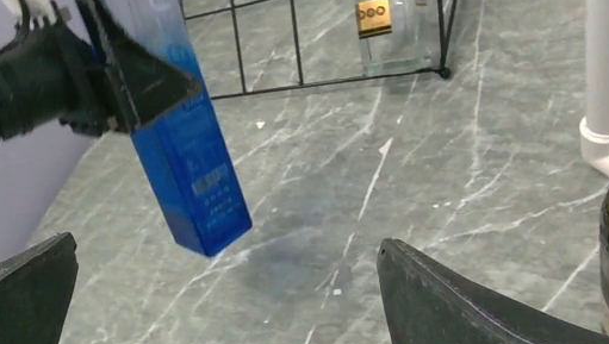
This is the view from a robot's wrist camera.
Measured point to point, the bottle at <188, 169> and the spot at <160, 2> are 13.5 cm apart.
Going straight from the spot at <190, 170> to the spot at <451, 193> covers 24.2 cm.
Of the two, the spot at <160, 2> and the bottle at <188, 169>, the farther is the bottle at <188, 169>.
